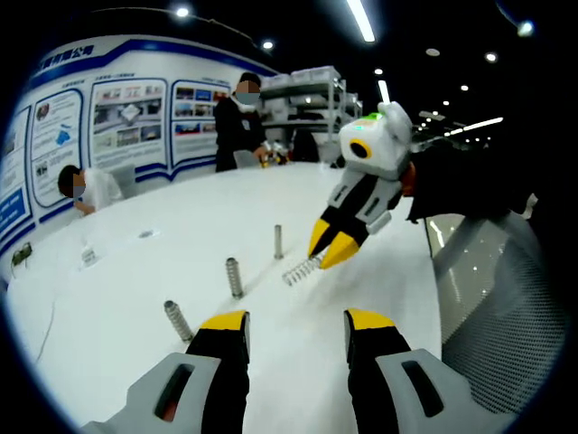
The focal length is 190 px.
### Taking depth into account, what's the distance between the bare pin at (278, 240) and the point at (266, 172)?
around 97.2 cm

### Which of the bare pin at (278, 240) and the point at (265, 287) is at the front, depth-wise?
the point at (265, 287)

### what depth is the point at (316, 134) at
around 233.4 cm

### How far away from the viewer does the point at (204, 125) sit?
around 209.1 cm

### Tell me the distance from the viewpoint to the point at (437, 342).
around 14.0 cm

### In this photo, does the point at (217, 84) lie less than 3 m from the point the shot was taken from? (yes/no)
yes

